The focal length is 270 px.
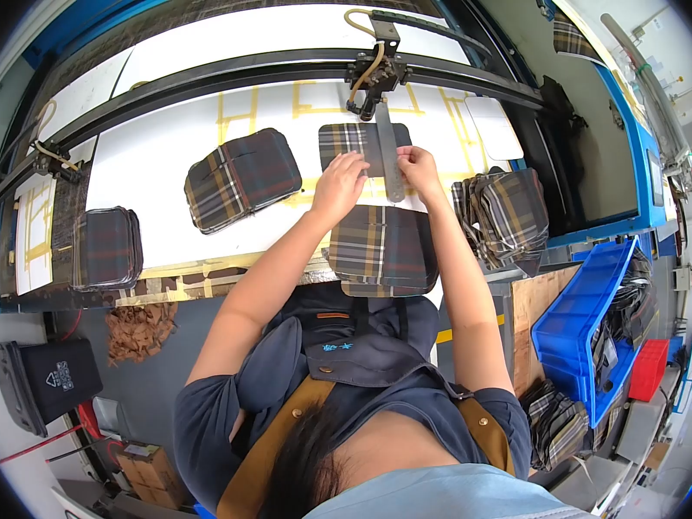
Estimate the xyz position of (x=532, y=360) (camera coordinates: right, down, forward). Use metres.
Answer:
(0.507, 0.278, 0.556)

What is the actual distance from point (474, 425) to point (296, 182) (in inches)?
18.17

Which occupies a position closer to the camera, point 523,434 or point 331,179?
point 523,434

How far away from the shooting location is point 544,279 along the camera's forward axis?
0.58 meters

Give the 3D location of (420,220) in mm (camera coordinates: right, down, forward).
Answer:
(145, -76, 502)

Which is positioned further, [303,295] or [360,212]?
[303,295]

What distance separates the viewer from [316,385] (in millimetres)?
251

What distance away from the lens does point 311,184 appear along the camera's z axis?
482 millimetres

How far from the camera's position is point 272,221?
1.520 feet

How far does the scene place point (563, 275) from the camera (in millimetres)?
596

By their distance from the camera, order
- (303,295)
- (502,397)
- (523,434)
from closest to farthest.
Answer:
1. (523,434)
2. (502,397)
3. (303,295)

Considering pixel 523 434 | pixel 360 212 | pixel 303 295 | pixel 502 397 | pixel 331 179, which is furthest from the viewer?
pixel 303 295

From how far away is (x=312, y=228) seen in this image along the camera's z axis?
43.3 centimetres

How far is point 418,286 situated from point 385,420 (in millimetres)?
299

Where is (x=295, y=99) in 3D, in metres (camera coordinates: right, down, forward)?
(-0.111, -0.346, 0.494)

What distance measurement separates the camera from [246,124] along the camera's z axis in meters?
0.48

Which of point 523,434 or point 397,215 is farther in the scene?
point 397,215

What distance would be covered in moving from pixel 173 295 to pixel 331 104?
504mm

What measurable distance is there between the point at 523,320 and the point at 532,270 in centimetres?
13.8

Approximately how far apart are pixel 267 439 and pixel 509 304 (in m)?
0.63

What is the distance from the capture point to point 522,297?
56.8 centimetres

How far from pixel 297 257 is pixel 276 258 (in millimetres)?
35

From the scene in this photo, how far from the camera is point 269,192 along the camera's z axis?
43.4cm
